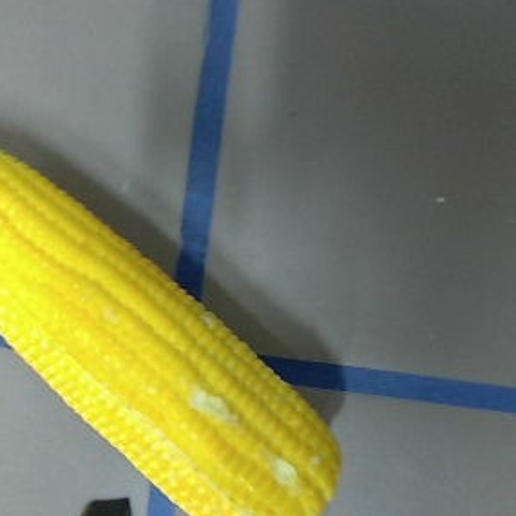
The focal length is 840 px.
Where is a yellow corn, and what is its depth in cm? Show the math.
Pixel: (154, 372)
Edges: (40, 374), (145, 259)
Size in the image = √((145 − 40)² + (374 − 259)²) = 156 px
Actual size ≈ 4.8 cm
Depth = focal length × actual size / size in the image = 840 × 4.8 / 156 = 25.8 cm
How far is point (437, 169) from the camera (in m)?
0.289
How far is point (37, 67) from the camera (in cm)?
27.8
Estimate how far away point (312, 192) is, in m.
0.290
